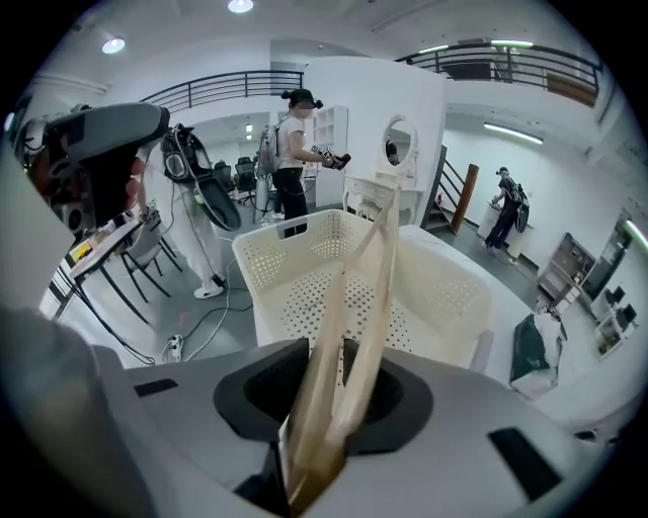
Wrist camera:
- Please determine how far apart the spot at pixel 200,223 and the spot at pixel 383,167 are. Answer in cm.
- 217.1 cm
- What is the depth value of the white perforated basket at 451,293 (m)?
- 0.209 m
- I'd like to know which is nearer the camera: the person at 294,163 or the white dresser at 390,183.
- The person
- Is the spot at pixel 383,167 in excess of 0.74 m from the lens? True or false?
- True
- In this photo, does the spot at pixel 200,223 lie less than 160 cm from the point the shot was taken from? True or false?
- True
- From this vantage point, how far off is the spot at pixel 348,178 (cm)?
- 193.3 cm
